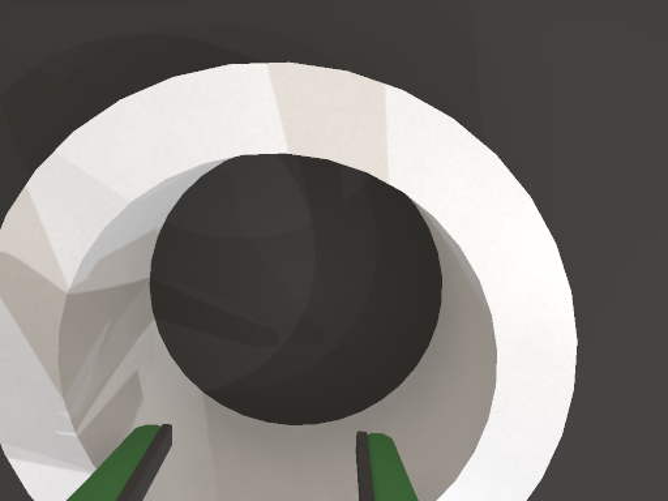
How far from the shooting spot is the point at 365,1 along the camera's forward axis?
0.126 m

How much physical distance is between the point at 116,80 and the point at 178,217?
0.035 metres

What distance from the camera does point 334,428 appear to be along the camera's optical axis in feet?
0.477

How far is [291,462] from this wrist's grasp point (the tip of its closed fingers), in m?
0.027

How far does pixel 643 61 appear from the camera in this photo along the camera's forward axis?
12.9cm

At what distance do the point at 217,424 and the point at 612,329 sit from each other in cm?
10.6

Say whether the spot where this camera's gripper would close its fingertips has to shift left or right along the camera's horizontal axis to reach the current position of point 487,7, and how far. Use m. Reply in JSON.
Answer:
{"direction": "right", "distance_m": 0.050}

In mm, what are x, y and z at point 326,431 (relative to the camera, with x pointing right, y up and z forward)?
(-2, -48, 145)

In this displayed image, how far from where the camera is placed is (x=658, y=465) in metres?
0.152

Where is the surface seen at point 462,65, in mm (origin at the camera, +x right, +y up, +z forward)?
(31, 44, 129)

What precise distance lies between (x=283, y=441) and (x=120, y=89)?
0.097m

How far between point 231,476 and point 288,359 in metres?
0.033

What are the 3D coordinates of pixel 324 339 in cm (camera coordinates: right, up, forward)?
(-0.3, -2.4, 14.4)

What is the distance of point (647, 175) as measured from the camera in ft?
0.442

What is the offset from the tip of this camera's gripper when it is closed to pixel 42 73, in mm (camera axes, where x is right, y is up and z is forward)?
(-55, 80, 19)

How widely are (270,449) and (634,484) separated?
0.341 feet

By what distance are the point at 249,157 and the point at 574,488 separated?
5.06 inches

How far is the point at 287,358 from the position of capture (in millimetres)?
145

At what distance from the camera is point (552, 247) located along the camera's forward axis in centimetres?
8.9

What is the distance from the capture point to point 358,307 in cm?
14.2

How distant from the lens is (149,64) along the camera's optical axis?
0.422 feet
